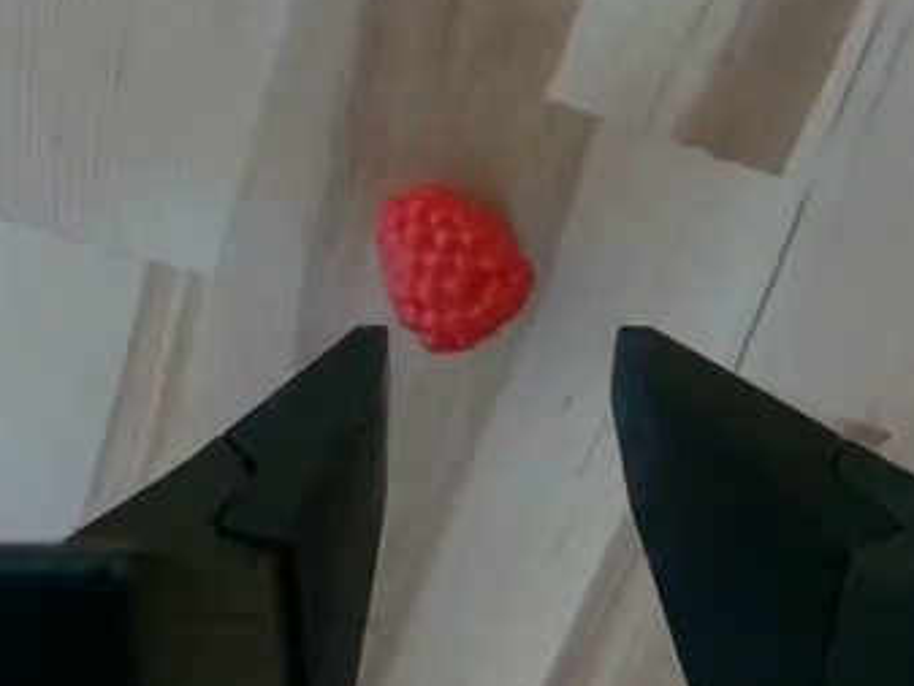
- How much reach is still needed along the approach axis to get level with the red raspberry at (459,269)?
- 3.3 centimeters
